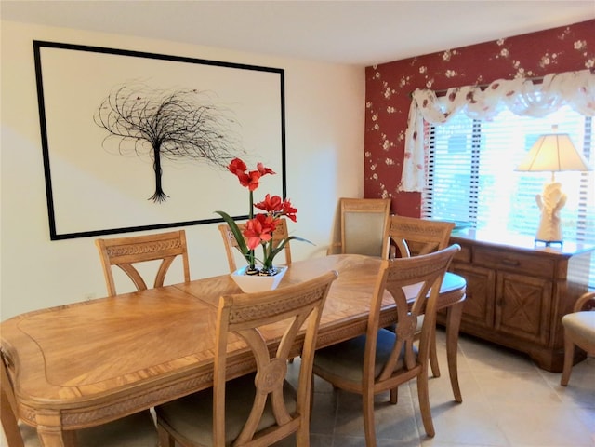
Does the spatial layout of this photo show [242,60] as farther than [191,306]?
Yes

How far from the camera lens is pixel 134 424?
164 centimetres

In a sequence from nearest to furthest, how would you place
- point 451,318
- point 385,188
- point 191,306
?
point 191,306, point 451,318, point 385,188

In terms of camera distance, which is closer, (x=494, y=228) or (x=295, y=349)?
(x=295, y=349)

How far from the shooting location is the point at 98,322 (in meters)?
1.83

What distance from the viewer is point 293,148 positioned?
13.6 feet

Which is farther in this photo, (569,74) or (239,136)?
(239,136)

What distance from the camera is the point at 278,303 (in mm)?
1460

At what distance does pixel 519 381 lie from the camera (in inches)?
111

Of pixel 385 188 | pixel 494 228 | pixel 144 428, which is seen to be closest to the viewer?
pixel 144 428

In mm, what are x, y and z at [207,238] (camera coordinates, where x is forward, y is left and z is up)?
(3738, 753, -129)

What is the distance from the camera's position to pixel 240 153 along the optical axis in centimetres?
381

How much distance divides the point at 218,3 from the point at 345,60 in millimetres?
1863

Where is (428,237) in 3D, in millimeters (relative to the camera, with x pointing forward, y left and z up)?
(2734, -802, -83)

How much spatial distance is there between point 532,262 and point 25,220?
3364 millimetres

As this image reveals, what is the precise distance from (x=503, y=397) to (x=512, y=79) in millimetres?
2243

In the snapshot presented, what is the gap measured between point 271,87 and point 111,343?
2.85m

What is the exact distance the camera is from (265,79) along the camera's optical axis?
3879 millimetres

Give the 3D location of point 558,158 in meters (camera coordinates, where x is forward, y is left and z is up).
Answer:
(2.88, -1.69, 0.42)

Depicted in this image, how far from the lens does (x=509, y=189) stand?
355cm

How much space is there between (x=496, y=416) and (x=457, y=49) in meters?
2.78

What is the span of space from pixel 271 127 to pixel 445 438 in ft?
9.10

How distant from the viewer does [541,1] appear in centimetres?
252
